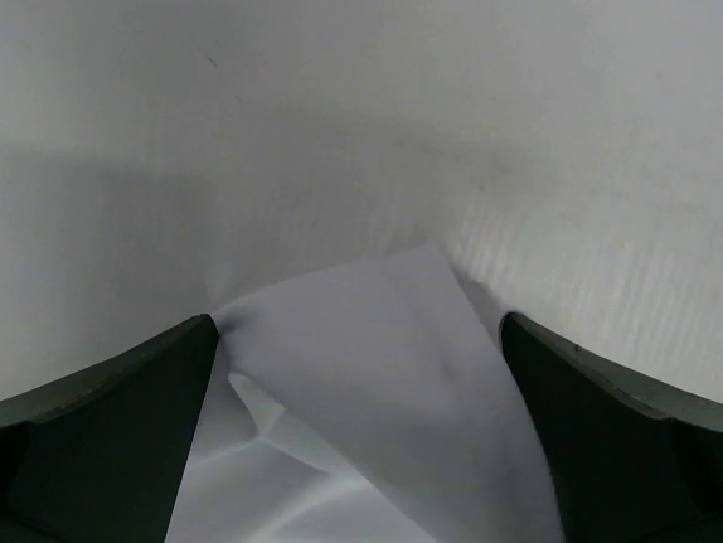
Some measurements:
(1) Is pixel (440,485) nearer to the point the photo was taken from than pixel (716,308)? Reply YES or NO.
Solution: YES
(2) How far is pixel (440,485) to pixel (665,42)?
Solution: 6.1 inches
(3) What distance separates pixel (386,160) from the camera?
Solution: 6.1 inches
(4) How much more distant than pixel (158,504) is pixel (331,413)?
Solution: 1.4 inches
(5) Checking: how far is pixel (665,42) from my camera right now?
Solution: 6.2 inches
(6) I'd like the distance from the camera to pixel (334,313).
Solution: 5.9 inches
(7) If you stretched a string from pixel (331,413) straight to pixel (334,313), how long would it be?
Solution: 1.2 inches
